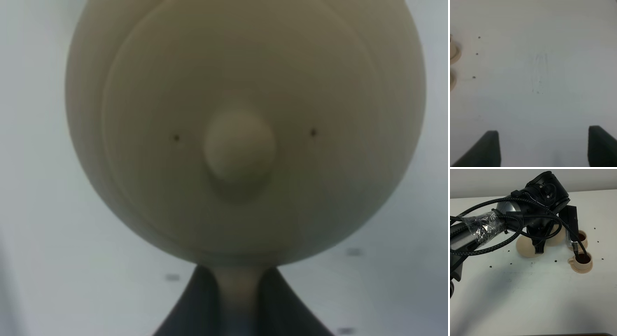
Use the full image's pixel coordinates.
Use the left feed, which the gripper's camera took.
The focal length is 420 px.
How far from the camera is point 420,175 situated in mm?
221

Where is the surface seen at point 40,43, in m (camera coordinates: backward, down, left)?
(-0.276, -0.079, 0.117)

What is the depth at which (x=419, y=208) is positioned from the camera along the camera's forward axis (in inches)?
9.01

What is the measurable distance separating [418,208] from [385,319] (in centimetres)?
8.2

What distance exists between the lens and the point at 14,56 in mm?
288

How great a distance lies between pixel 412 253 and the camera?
0.242 metres

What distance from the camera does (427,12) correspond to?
19.2 cm

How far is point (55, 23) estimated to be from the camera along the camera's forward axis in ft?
0.875

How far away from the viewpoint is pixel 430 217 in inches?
9.01

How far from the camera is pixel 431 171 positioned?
21.8 cm

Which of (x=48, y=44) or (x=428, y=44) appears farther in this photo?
(x=48, y=44)

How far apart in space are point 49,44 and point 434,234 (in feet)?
0.835

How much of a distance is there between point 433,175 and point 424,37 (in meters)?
0.069

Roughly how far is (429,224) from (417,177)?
2.9 cm

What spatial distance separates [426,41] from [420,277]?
0.432 ft

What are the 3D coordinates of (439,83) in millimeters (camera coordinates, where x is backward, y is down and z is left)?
(-202, -39, -102)

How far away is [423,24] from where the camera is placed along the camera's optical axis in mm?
192

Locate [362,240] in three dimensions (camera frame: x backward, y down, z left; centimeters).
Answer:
(-25.1, 4.3, -8.2)
